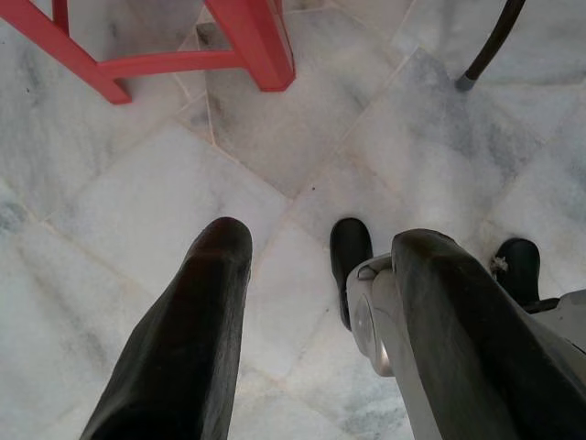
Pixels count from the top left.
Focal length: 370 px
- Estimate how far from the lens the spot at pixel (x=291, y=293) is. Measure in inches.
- 25.4 in
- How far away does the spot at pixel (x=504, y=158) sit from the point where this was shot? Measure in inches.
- 24.5 in
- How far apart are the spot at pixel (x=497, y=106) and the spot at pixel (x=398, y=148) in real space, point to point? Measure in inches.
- 7.0 in
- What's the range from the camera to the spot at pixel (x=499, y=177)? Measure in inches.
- 24.6 in
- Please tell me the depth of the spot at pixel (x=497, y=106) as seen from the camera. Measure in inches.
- 24.4 in
